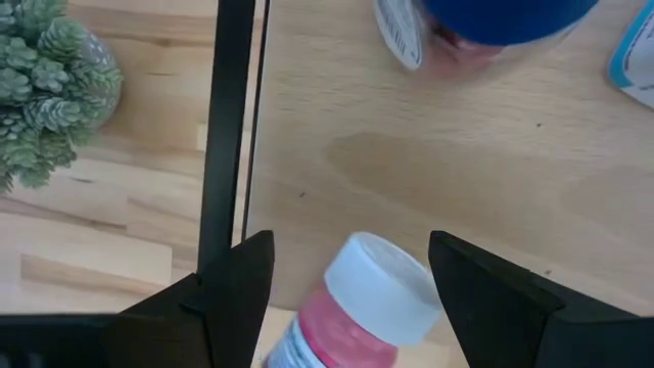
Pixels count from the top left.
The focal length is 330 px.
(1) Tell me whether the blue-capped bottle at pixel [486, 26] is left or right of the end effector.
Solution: right
